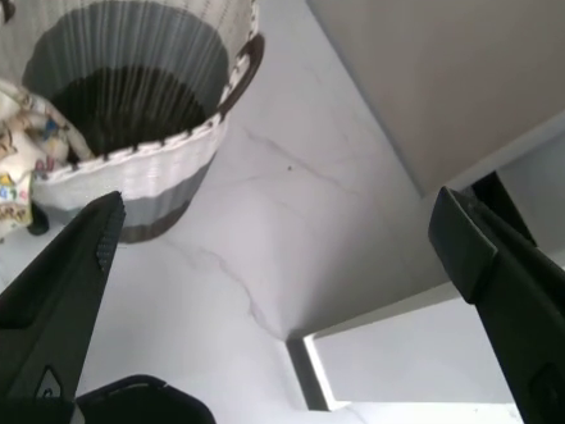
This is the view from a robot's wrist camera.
Tell me the distance from the viewpoint to the point at (x=279, y=205). (in millimetres) Estimated at 1057 mm.
Camera distance of the point at (x=523, y=45)? (in millimetres) About 968 mm from the camera.
Could you estimate how far the point at (x=283, y=42) is from the camera? (in millimetres) 1278 mm.
Is the point at (x=458, y=160) more distant from the camera than 500 mm? Yes.
For this image, is the camera closer to the point at (x=381, y=384) or not, when compared with the point at (x=414, y=42)? Yes.
What's the depth of the point at (x=364, y=259) in this frame? (in millimetres) Close to 1106 mm.
Calculate the distance from the point at (x=279, y=205) to the point at (x=458, y=160). (in millimetres) Somewhere around 507 mm.
